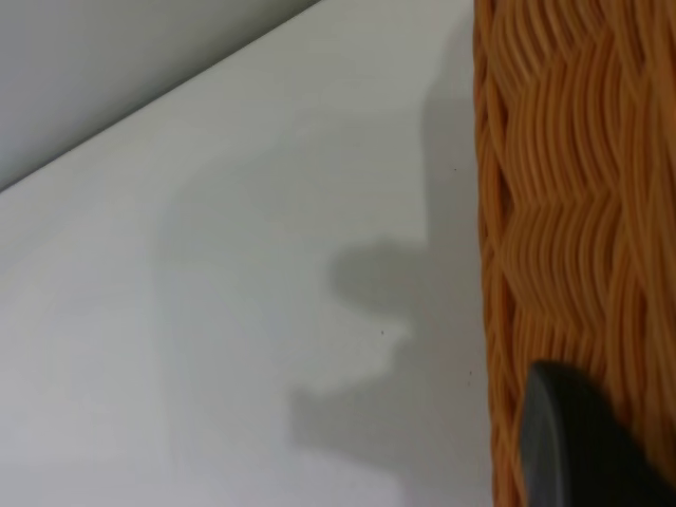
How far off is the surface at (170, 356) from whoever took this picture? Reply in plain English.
It's roughly 12.6 inches from the lens.
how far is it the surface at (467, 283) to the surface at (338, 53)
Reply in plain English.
approx 5.3 inches
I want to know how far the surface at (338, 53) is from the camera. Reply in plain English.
13.0 inches from the camera.
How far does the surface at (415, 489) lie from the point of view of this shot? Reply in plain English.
About 11.7 inches from the camera.
